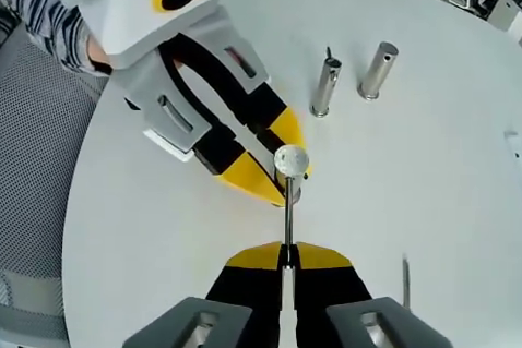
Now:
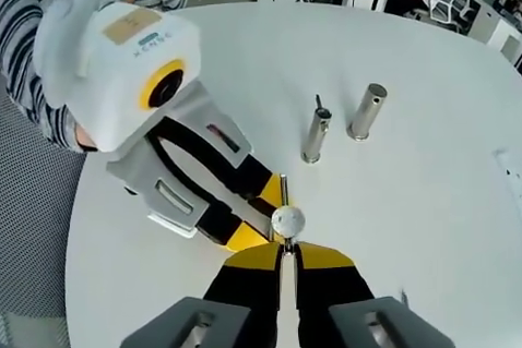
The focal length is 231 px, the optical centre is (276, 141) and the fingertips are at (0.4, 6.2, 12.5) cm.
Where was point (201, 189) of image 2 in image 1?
[206, 109]
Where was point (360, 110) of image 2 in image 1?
[371, 71]
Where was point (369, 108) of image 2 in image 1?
[380, 68]
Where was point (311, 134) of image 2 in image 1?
[321, 86]
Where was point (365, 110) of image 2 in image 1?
[375, 71]
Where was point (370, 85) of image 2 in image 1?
[382, 43]
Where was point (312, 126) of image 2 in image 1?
[322, 77]
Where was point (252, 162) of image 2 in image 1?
[267, 90]
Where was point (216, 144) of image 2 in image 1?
[231, 67]
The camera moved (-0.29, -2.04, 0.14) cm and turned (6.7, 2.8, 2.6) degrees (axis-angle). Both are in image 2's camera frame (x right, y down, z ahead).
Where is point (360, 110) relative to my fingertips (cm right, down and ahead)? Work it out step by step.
In image 1: (371, 71)
Lens distortion: too large to triangulate
Depth by eye ≈ 21.1 cm
Right of the camera ≈ 8.1 cm
Down from the camera ≈ -3.0 cm
Offset = (right, down, depth) - fingertips = (8.1, -3.0, 21.1) - (0.4, 6.2, 12.5) = (7.7, -9.2, 8.6) cm
Between the fingers? no
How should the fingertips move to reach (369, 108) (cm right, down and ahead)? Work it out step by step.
In image 1: (380, 68)
Lens distortion: too large to triangulate
Depth by eye ≈ 20.0 cm
Right of the camera ≈ 8.6 cm
Down from the camera ≈ -3.0 cm
Offset = (right, down, depth) - fingertips = (8.6, -3.0, 20.0) - (0.4, 6.2, 12.5) = (8.2, -9.2, 7.5) cm
Between the fingers? no
